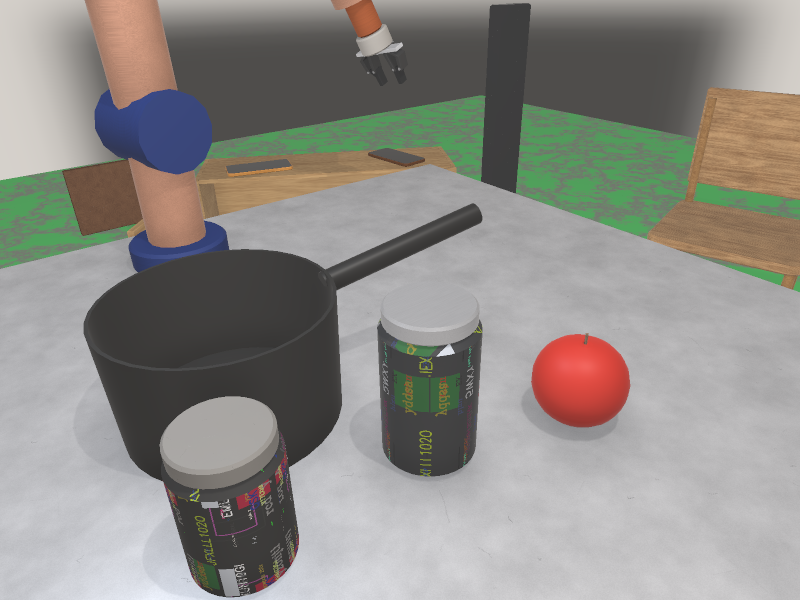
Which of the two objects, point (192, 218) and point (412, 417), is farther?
point (192, 218)

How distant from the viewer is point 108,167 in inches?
121.77

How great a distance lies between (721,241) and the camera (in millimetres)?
1828

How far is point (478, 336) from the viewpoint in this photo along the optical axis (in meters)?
0.424

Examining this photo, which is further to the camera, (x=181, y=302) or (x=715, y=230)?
(x=715, y=230)

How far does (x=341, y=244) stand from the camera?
86.5cm

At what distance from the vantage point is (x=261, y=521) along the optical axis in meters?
0.354

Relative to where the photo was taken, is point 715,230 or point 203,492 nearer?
point 203,492

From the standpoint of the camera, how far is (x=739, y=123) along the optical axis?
1.950 m

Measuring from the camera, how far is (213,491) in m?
0.334

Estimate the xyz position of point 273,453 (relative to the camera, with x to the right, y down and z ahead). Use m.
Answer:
(-0.075, 0.092, 0.353)

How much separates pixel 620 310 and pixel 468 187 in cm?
46.6

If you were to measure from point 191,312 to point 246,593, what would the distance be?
0.967ft

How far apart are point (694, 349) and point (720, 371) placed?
4.0cm

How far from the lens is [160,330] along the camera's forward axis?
0.568 m

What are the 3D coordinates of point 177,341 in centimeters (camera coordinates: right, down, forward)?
(-22.1, 4.1, 58.7)

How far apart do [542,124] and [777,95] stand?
3415mm
